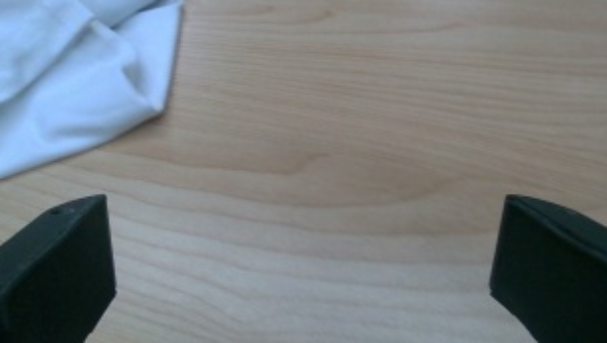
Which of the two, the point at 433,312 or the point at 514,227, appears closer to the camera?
the point at 514,227

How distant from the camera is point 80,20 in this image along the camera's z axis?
0.660 feet

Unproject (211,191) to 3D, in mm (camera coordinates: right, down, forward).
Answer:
(-38, 8, 175)

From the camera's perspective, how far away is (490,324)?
14.1cm

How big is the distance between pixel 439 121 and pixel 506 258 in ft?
0.361

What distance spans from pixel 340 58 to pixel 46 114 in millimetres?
142

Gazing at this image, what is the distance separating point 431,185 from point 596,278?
10.3 cm

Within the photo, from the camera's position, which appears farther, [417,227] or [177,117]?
[177,117]

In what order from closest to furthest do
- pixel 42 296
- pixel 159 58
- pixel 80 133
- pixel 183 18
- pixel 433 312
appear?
pixel 42 296
pixel 433 312
pixel 80 133
pixel 159 58
pixel 183 18

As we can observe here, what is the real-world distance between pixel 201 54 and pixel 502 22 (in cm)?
15.4

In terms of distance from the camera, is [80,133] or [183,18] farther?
[183,18]

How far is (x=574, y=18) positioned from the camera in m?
0.226

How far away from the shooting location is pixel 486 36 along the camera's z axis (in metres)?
0.222

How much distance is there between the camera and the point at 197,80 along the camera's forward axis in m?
0.214

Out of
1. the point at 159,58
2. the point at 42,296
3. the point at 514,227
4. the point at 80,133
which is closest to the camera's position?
the point at 42,296

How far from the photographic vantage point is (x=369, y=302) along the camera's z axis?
0.480ft

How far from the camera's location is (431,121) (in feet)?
0.628

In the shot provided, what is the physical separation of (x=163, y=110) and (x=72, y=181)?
0.172ft

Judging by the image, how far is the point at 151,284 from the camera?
152 millimetres

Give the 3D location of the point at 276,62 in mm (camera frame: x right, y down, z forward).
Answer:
(-14, -55, 218)

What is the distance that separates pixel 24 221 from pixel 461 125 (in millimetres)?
188

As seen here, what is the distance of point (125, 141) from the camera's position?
0.631 ft

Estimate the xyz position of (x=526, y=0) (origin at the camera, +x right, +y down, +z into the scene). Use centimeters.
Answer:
(11.5, -8.8, 23.6)
